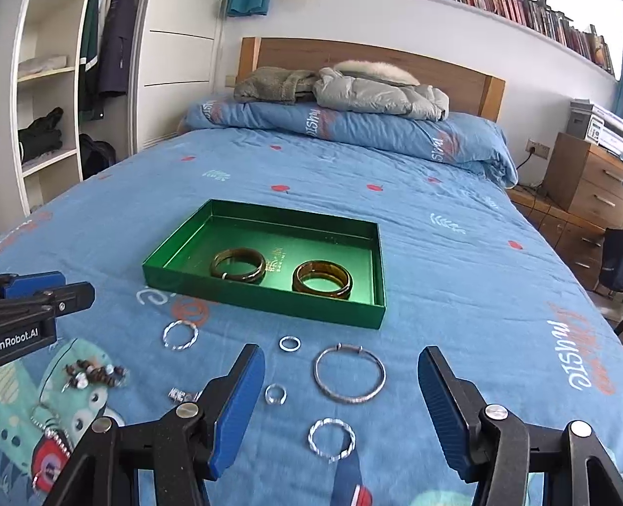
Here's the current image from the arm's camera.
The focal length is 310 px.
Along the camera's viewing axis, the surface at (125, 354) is 272 mm out.
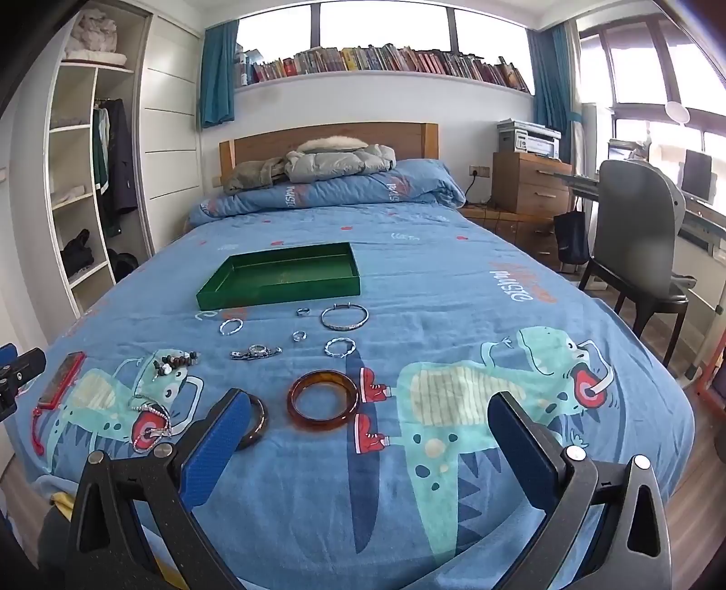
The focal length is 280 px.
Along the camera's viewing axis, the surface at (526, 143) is 1432 mm out.
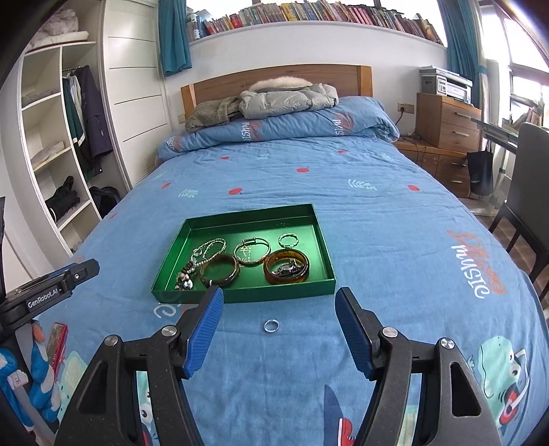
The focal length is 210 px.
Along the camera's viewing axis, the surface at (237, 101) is 1147 mm out.
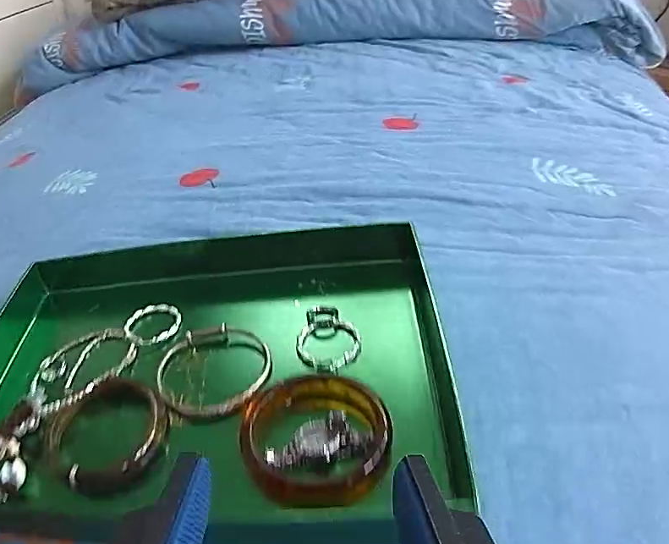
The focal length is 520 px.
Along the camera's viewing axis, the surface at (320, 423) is 258 mm out.
